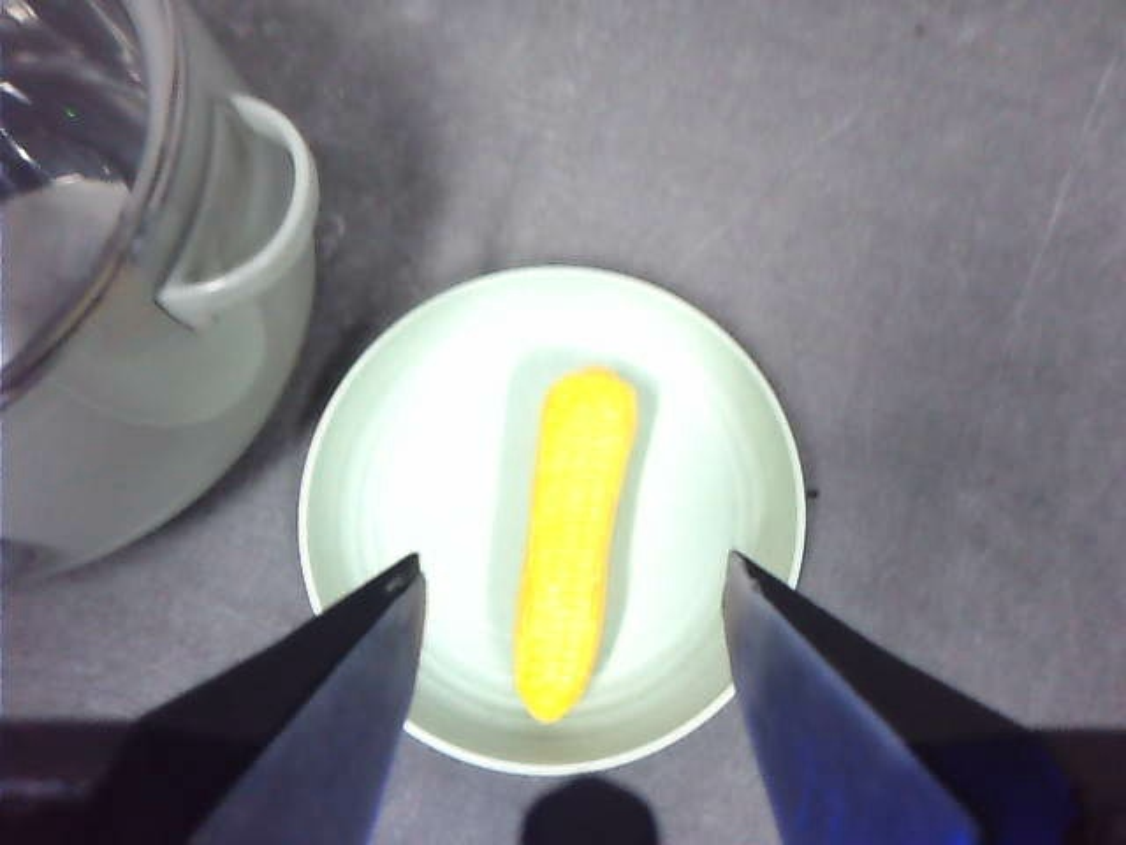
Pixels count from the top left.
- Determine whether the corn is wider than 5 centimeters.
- no
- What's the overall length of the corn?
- 13.6 centimeters
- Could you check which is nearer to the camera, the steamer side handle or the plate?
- the steamer side handle
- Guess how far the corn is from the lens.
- 29.9 centimeters
